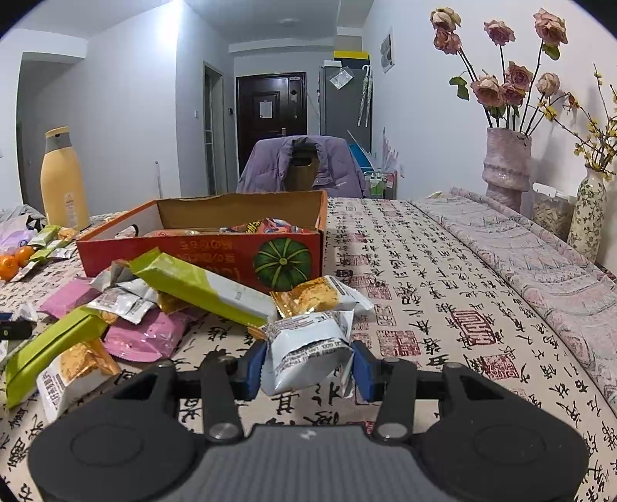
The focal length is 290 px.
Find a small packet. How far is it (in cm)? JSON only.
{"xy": [322, 293], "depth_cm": 24.5}
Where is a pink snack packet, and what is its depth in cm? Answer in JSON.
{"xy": [153, 340], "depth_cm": 20.3}
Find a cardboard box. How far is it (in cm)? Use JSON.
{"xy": [249, 258], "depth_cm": 28.0}
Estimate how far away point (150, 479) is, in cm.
3.7
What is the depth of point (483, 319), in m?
0.25
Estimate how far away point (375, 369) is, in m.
0.10
